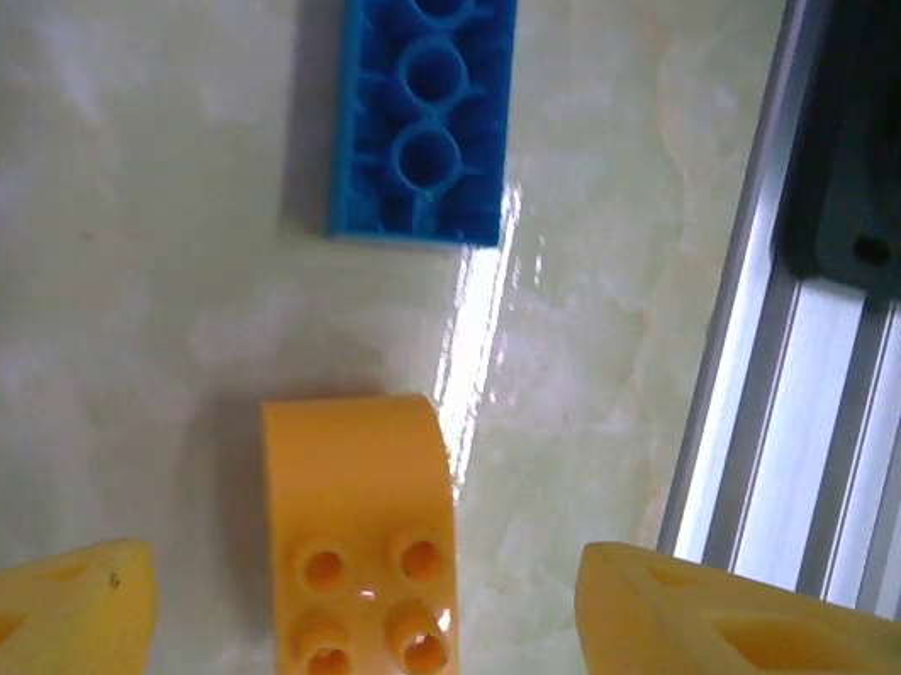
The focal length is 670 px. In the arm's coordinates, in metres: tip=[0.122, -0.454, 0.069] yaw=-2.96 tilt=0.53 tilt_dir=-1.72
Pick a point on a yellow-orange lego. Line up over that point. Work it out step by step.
Yellow-orange lego: pixel (358, 502)
Where the gripper would land: (347, 499)
Error right in the picture ≈ 0.002 m
Error up in the picture ≈ -0.001 m
Picture right, in the arm's axes = (cos(yaw), sin(yaw)) = (cos(-2.96), sin(-2.96)) = (-0.984, -0.181)
Picture up, in the arm's axes = (-sin(yaw), cos(yaw)) = (0.181, -0.984)
Move = error right × picture right + error up × picture up = 0.002 × (-0.984, -0.181) + (-0.001) × (0.181, -0.984) = (-0.002, 0.001) m
New position = tip + move = (0.122, -0.454) + (-0.002, 0.001) = (0.120, -0.453) m
Distance to move = √((-0.002)² + 0.001²) = 0.002 m
Lined up before the move (within 0.02 m)? 0.002 < 0.02, so yes
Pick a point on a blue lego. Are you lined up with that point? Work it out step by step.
Blue lego: pixel (426, 78)
Where the gripper would land: (347, 499)
Error right in the picture ≈ 0.017 m
Error up in the picture ≈ 0.077 m
Picture right, in the arm's axes = (cos(yaw), sin(yaw)) = (cos(-2.96), sin(-2.96)) = (-0.984, -0.181)
Picture up, in the arm's axes = (-sin(yaw), cos(yaw)) = (0.181, -0.984)
Move = error right × picture right + error up × picture up = 0.017 × (-0.984, -0.181) + 0.077 × (0.181, -0.984) = (-0.003, -0.079) m
New position = tip + move = (0.122, -0.454) + (-0.003, -0.079) = (0.119, -0.533) m
Distance to move = √((-0.003)² + (-0.079)²) = 0.079 m
Lined up (within 0.02 m)? 0.079 ≥ 0.02, so no
